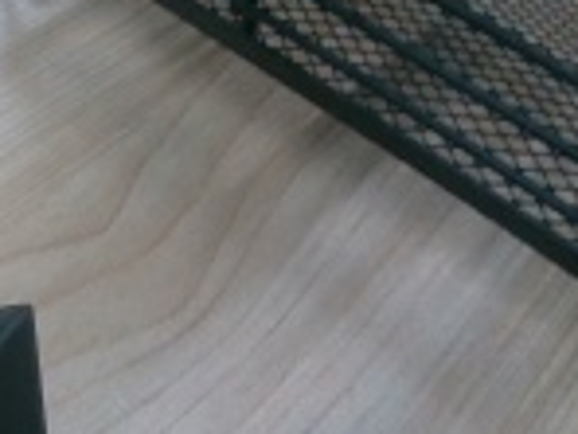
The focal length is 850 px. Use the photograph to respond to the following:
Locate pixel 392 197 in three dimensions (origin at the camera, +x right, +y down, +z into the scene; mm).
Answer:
(23, -4, 183)

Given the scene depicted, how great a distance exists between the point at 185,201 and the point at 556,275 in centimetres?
7.9

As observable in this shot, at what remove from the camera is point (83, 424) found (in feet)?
0.49

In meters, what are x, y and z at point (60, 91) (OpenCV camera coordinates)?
(-0.052, -0.028, 0.198)

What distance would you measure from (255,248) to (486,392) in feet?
0.18

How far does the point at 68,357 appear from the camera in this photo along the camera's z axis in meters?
0.16

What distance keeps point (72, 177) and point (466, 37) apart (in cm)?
10.1

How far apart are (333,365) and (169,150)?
0.06 meters

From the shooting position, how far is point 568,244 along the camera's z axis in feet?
0.44

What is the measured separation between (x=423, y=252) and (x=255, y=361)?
0.04m

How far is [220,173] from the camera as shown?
185 mm

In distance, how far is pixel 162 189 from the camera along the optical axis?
18.2cm

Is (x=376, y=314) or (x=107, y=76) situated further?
(x=107, y=76)

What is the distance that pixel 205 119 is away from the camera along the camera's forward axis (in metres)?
0.19

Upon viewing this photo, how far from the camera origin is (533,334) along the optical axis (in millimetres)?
164

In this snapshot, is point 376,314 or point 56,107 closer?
point 376,314

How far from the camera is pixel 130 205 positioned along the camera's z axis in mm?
179

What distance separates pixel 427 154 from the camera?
14.6 centimetres

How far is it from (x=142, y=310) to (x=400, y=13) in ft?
0.34

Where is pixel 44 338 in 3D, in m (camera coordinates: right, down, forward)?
(-0.046, 0.023, 0.160)
